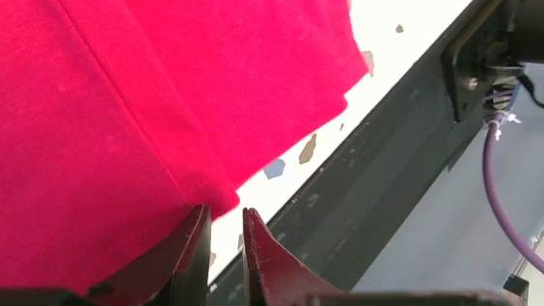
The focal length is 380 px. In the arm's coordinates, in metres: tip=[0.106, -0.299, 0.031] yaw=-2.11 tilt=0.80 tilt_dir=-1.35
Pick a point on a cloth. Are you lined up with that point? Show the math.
Cloth: pixel (127, 65)
Spot straight below the gripper: (206, 199)
Gap right in the picture ≈ -0.027 m
Gap up in the picture ≈ 0.057 m
Picture right, in the arm's axes = (cos(yaw), sin(yaw)) = (cos(-2.11), sin(-2.11)) = (-0.513, -0.858)
Picture up, in the arm's axes = (-sin(yaw), cos(yaw)) = (0.858, -0.513)
Move = gap right · picture right + gap up · picture up = -0.027 · (-0.513, -0.858) + 0.057 · (0.858, -0.513) = (0.063, -0.006) m
Goal = tip + move = (0.106, -0.299) + (0.063, -0.006) = (0.169, -0.305) m
Length of the move = √(0.063² + (-0.006)²) = 0.063 m
Lined up (within 0.02 m)? 0.063 ≥ 0.02, so no
